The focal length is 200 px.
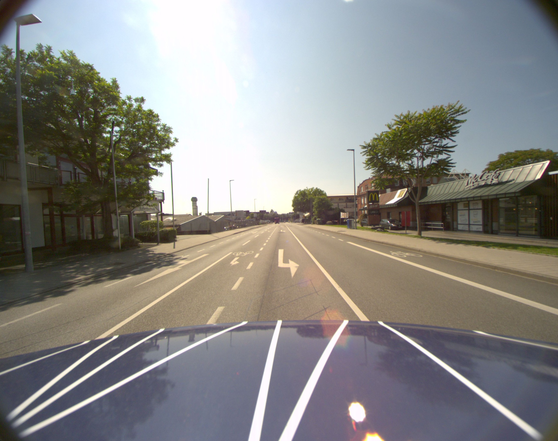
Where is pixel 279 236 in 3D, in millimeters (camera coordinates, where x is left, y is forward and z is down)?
(73, 18793, 1319)

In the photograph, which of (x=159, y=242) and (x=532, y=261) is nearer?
(x=532, y=261)

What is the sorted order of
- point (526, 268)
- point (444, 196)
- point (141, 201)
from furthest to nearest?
point (444, 196) > point (141, 201) > point (526, 268)

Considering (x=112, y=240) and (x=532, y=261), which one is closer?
(x=532, y=261)

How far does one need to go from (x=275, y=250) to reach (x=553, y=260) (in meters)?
9.94

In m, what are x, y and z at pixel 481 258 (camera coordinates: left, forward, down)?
(-7.12, 6.95, 1.26)

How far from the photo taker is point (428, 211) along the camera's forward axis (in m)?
24.5

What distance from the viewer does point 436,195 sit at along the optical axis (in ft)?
73.7

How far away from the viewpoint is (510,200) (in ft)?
55.3

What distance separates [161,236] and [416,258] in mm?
17406

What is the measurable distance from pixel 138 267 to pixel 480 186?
1041 inches

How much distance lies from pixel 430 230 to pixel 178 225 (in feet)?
106

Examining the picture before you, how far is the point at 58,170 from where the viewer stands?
13484 millimetres

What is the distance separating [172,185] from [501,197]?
26397 millimetres

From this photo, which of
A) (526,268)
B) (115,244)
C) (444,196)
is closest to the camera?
(526,268)

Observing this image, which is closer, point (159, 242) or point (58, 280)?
point (58, 280)

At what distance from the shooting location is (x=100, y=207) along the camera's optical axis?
1386 centimetres

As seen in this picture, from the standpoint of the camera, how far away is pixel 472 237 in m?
16.2

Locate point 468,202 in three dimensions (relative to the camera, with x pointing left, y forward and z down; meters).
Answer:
(-18.13, 18.80, -1.92)

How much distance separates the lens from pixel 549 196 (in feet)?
43.8

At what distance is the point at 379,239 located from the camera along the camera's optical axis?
1356 cm

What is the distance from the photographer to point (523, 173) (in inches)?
580

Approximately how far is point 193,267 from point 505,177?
23.8 meters
